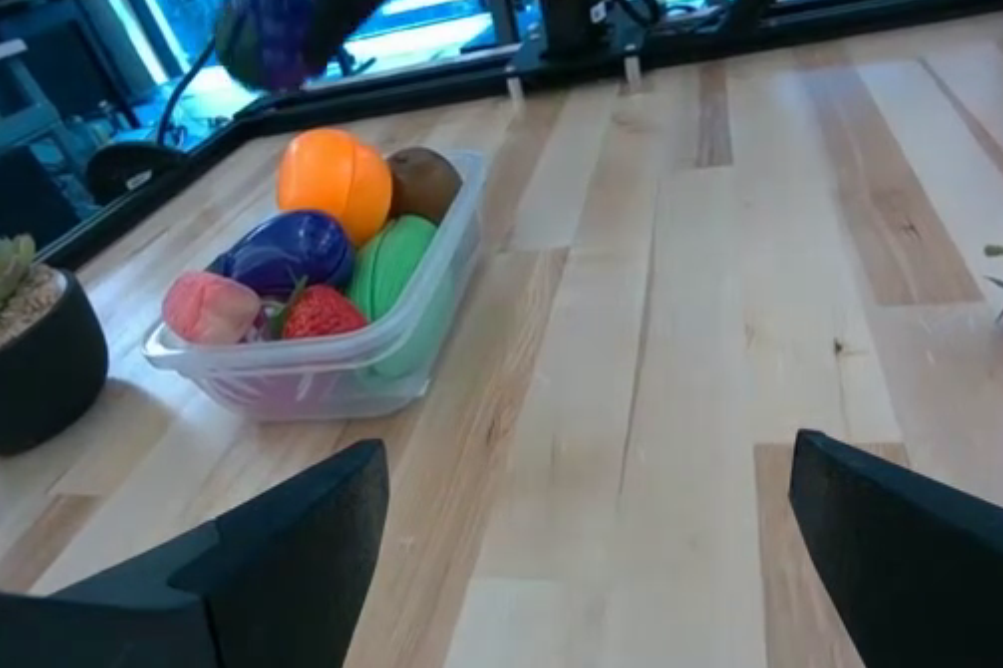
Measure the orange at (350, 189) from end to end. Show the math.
True size: about 5.2 cm
Endpoints: (283, 155), (390, 209)
Size in pixels = sqrt((390 - 283)^2 + (209 - 155)^2) = 120 px
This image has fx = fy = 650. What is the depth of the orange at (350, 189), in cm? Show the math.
Depth = focal length * true size / size in pixels = 650 * 5.2 / 120 = 28.2 cm
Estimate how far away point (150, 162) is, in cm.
60.4
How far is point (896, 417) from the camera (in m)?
0.22
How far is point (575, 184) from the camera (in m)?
0.42
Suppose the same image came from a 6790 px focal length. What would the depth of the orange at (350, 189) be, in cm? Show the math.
Depth = focal length * true size / size in pixels = 6790 * 5.2 / 120 = 294.2 cm
